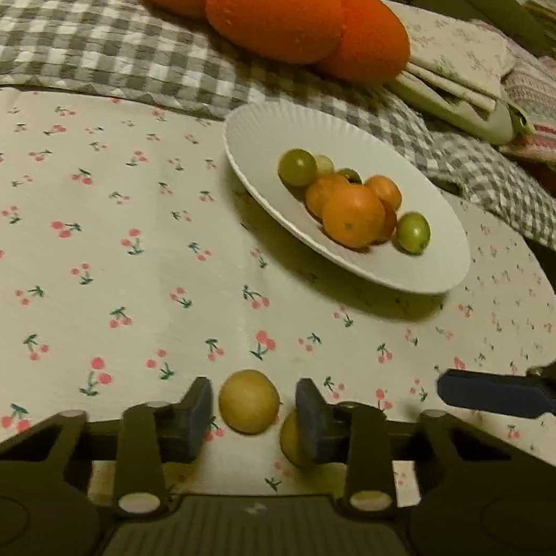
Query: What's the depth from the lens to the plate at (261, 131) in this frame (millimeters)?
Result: About 291 millimeters.
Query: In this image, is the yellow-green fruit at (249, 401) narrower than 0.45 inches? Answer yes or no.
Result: no
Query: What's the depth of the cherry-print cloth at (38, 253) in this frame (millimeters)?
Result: It's roughly 186 millimeters from the lens.
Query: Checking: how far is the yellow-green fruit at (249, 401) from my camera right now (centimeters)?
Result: 16.1 centimeters, roughly.
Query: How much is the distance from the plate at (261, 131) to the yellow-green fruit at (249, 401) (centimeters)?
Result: 21.6 centimeters
